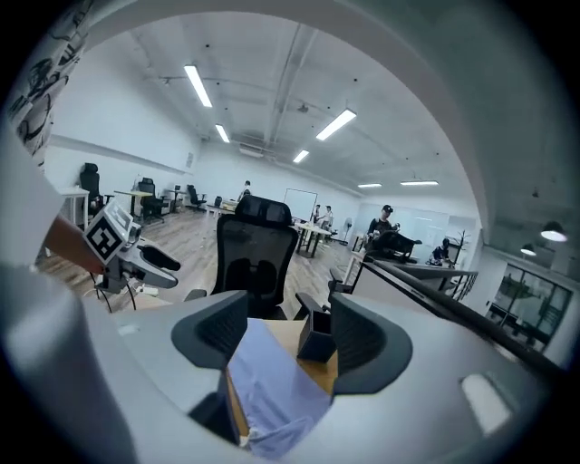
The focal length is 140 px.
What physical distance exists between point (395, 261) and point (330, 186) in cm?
557.4

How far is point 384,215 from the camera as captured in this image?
85.52 inches

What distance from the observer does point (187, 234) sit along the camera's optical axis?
269.6 cm

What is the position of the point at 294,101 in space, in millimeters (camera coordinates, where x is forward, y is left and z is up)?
(2452, -103, 2841)

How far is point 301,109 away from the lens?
1943 mm

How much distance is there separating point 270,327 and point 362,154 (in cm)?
498.4

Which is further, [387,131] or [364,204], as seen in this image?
[364,204]

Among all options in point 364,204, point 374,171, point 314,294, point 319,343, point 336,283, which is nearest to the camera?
point 319,343

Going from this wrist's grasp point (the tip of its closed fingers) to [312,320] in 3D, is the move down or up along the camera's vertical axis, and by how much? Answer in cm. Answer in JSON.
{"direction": "down", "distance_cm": 19.3}

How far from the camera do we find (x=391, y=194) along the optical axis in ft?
14.959

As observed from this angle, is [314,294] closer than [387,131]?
Yes

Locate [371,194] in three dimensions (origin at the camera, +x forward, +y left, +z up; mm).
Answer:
(5446, -3544, 1427)

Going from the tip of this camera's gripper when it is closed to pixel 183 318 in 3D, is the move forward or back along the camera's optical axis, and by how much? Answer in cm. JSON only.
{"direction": "back", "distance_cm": 6.3}

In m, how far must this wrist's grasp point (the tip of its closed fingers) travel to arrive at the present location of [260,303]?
0.892

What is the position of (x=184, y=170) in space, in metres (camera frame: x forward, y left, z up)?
(4.229, 4.016, 2.125)

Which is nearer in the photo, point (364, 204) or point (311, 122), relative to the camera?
point (311, 122)

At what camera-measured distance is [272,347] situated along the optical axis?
31.5cm

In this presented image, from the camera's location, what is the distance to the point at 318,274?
264.3 centimetres

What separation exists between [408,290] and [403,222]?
5046 mm

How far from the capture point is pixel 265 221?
88.4cm

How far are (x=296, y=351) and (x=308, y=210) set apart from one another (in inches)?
154.66

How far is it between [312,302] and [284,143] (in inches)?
211.60

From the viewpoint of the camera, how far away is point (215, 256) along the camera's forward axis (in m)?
2.228

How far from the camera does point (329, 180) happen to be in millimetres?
5779

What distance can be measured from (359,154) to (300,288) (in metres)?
4.341

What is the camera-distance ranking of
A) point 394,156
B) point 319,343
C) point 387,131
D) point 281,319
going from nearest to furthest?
point 319,343, point 281,319, point 387,131, point 394,156

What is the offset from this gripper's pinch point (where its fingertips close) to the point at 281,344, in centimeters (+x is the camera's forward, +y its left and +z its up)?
(22.5, 2.0, -29.6)
